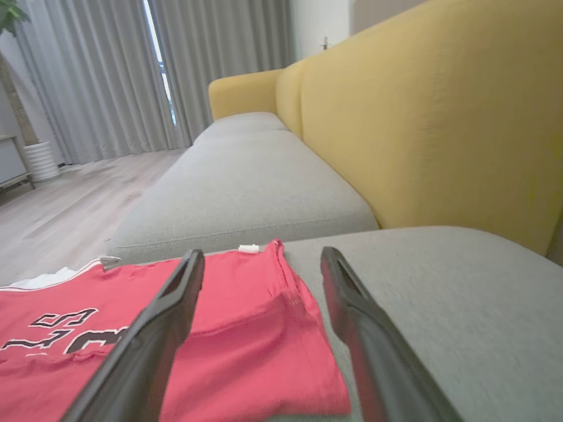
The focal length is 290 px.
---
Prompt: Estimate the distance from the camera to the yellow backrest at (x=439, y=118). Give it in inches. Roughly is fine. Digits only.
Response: 18

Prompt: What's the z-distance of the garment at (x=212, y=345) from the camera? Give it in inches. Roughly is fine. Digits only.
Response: 8

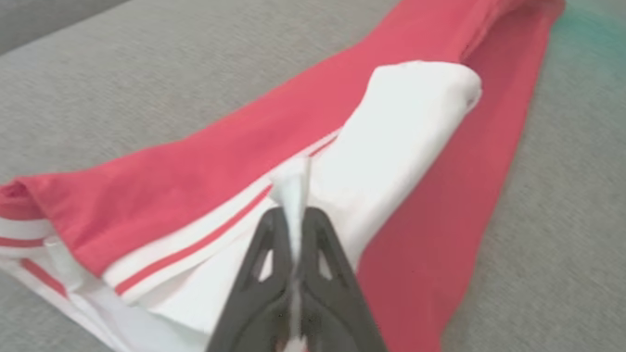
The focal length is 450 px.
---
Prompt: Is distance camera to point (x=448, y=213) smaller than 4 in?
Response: no

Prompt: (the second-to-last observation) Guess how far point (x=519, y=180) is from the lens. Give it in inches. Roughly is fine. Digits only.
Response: 20

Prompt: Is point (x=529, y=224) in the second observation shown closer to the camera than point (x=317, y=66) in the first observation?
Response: yes

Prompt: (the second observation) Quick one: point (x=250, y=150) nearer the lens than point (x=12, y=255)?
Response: no

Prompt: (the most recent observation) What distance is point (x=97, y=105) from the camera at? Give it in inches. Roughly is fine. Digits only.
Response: 10

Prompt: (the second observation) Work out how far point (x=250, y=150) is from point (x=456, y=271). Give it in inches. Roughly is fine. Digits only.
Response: 4

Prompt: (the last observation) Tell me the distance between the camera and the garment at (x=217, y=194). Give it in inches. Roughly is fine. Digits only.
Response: 7

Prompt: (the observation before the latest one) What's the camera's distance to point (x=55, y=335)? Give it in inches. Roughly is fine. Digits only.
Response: 10

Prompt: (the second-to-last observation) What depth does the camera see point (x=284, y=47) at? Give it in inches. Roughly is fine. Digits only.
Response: 129

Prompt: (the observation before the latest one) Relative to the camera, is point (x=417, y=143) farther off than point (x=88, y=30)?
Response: no

